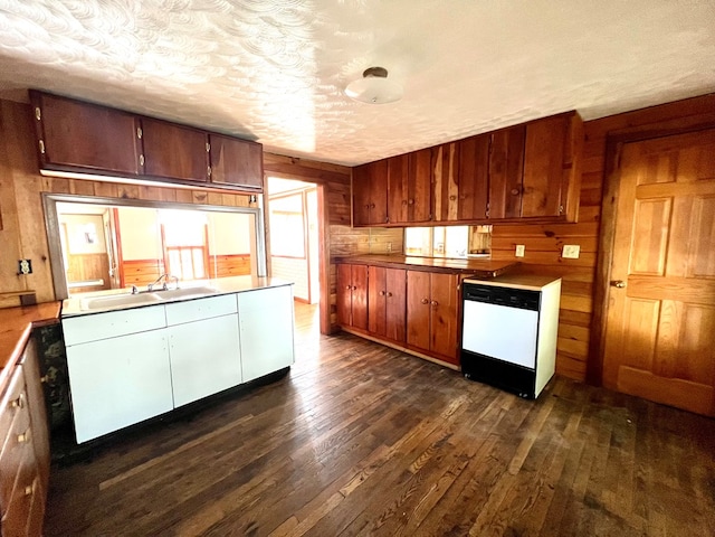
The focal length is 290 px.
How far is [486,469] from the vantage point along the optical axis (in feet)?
5.62

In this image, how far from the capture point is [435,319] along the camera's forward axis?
2994 millimetres

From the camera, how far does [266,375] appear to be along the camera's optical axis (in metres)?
2.70

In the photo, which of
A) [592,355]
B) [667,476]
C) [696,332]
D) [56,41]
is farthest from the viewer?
[592,355]

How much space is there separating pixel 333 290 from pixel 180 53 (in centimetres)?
295

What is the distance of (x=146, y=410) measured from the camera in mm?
2029

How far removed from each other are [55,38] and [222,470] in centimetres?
231

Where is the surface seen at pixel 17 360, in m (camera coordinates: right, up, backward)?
(-1.43, -0.39, -1.24)

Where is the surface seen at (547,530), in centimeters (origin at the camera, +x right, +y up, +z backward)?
(88, -121, -136)

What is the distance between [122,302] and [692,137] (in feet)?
14.3

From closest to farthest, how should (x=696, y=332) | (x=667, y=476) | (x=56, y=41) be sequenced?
(x=56, y=41) < (x=667, y=476) < (x=696, y=332)

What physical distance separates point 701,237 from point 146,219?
425 cm

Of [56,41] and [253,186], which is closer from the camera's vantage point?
[56,41]

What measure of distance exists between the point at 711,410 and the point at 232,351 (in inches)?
143

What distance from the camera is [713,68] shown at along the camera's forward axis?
1.67 meters

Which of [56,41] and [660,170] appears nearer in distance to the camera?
[56,41]

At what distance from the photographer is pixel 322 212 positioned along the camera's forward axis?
12.4ft

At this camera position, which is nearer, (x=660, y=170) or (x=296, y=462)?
(x=296, y=462)

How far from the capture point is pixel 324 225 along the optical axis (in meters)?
3.79

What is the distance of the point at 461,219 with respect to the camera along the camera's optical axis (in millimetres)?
2938

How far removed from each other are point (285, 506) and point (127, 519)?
29.4 inches

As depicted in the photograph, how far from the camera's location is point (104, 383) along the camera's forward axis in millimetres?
1863

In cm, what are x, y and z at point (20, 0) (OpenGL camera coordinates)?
(-126, 100, -110)
